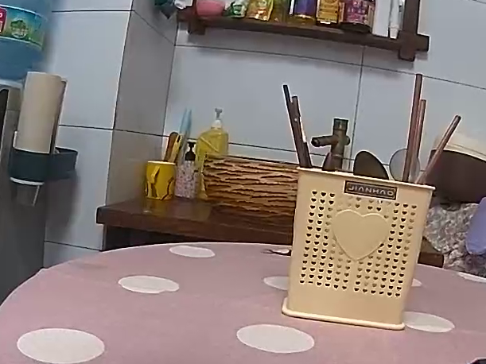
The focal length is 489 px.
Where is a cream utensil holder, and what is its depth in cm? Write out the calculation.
Position in the image: (358, 251)
Edge pixels: (293, 241), (417, 257)
Apparent size = sqrt((417 - 293)**2 + (257 - 241)**2) = 125 px
Actual size ~ 13.0 cm
Depth = focal length * actual size / apparent size = 489 * 13.0 / 125 = 50.9 cm
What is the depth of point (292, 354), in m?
0.408
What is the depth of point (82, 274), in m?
0.555
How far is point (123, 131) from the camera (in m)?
1.183
